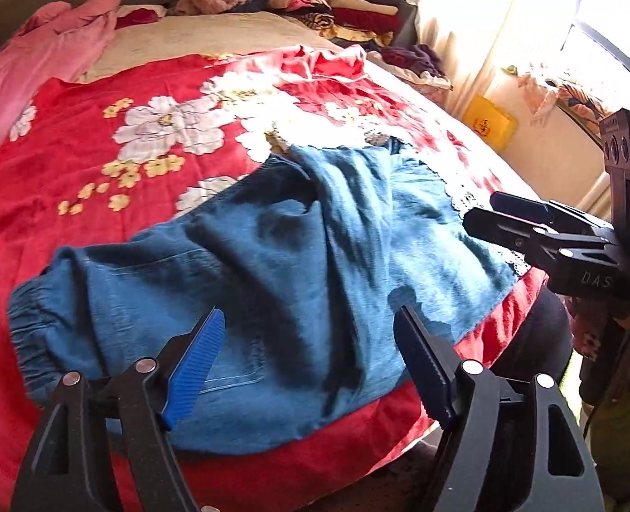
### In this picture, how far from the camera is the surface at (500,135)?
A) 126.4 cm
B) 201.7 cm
A

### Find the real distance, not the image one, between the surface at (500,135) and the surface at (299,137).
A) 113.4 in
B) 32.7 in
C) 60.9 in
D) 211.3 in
C

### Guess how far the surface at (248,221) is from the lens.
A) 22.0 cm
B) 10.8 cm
A

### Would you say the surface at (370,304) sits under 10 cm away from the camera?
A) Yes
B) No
B

